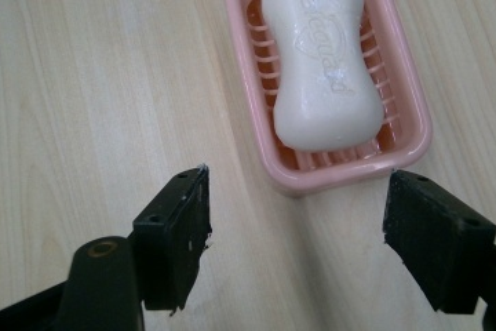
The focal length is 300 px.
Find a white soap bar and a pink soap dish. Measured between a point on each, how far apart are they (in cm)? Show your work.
White soap bar: pixel (328, 105), depth ≈ 13.1 cm
Pink soap dish: pixel (303, 173), depth ≈ 14.2 cm
Gap across the image ≈ 3.1 cm
Depth gap = 14.2 - 13.1 = 1.1 cm
Distance = sqrt(gap across the image^2 + depth gap^2) = sqrt(3.1^2 + 1.1^2) = 3.3 cm
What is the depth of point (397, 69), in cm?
15.2
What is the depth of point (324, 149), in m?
0.139
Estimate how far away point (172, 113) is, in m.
0.180
